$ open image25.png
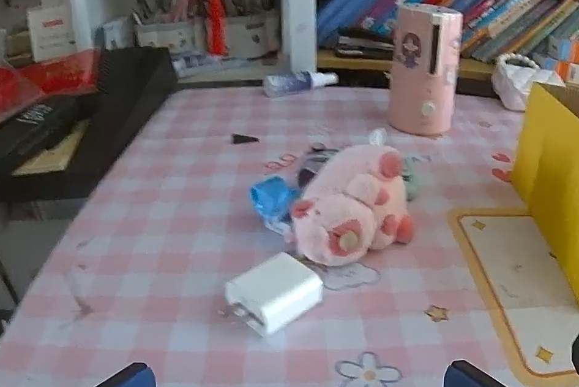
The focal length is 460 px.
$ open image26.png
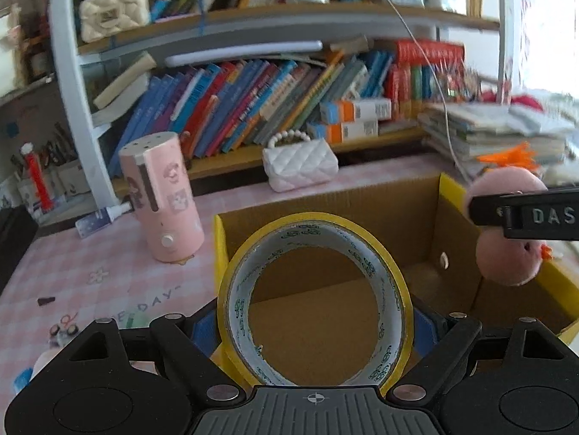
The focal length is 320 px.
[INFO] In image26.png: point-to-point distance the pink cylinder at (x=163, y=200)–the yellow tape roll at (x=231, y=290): 0.295 m
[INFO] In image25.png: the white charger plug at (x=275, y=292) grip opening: 0.059 m
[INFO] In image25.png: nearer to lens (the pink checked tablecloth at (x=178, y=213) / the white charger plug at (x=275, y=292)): the white charger plug
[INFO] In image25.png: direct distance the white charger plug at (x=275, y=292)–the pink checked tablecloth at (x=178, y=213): 0.167 m
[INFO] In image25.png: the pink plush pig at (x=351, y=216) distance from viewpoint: 0.329 m
